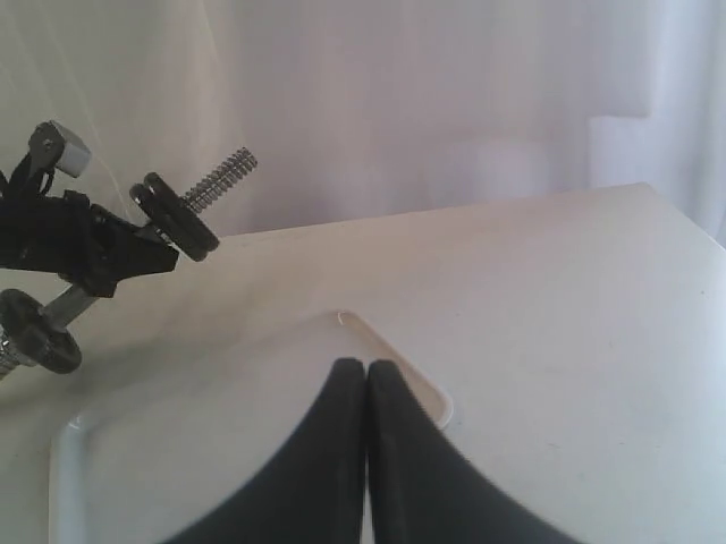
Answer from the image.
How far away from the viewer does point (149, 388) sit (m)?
0.502 metres from the camera.
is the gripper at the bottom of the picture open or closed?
it looks closed.
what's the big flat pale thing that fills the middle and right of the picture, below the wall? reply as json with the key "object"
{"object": "table"}
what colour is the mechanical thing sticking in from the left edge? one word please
black
